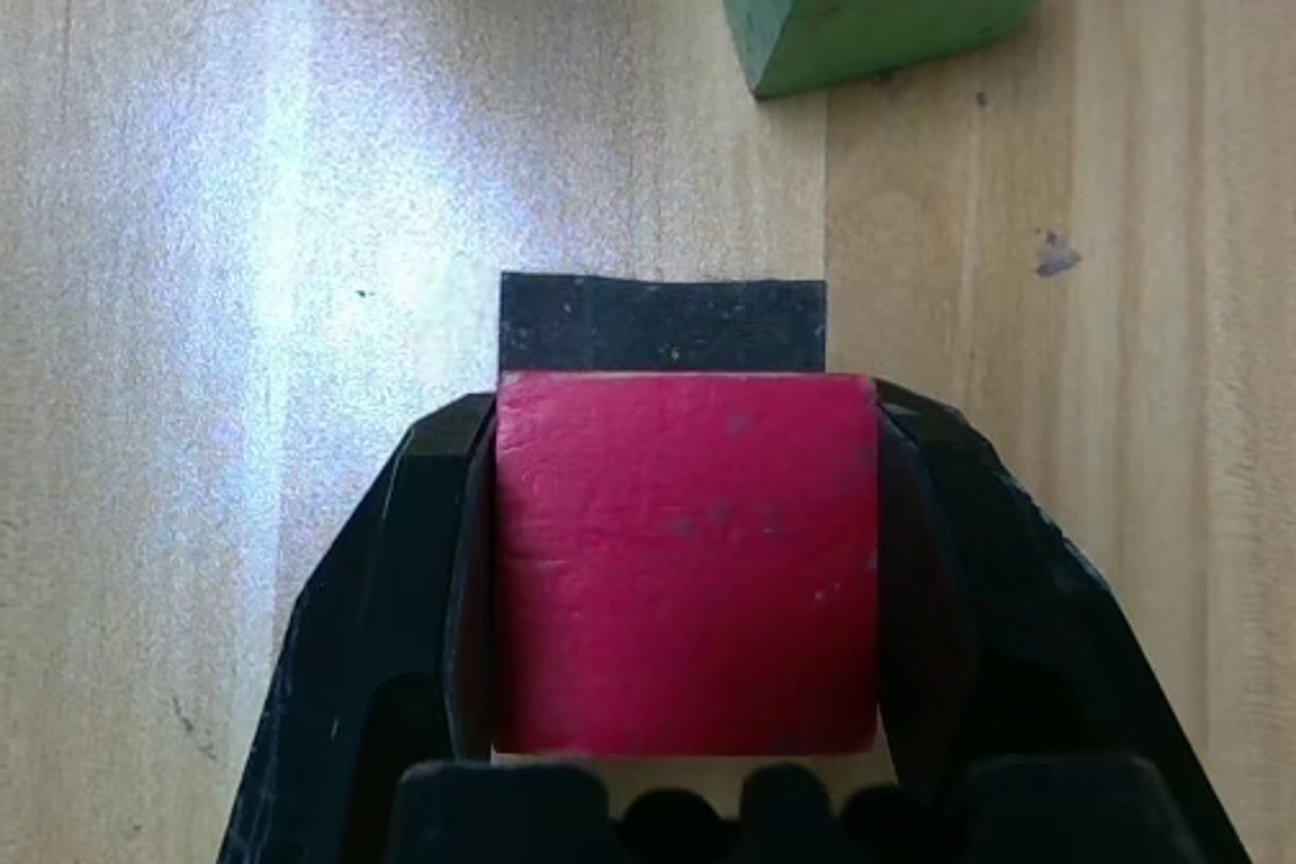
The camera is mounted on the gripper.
Prompt: Tell me the width of the red block in the real world. Measure in centimeters. No need to be exact. Format: JSON
Response: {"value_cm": 4}

